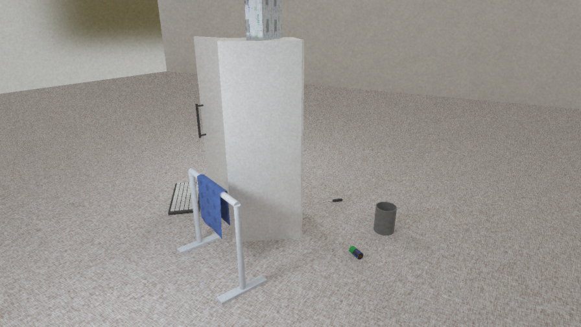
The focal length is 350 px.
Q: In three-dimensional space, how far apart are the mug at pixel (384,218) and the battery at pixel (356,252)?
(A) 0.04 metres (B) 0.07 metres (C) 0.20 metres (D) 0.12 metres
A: C
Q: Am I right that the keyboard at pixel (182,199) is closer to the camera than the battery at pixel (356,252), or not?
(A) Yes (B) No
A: B
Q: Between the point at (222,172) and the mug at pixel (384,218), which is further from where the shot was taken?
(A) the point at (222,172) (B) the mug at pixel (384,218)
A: A
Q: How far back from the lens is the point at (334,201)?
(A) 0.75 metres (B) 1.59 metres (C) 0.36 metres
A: B
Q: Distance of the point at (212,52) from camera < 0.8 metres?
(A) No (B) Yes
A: A
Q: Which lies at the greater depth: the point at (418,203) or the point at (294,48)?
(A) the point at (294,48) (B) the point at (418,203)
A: B
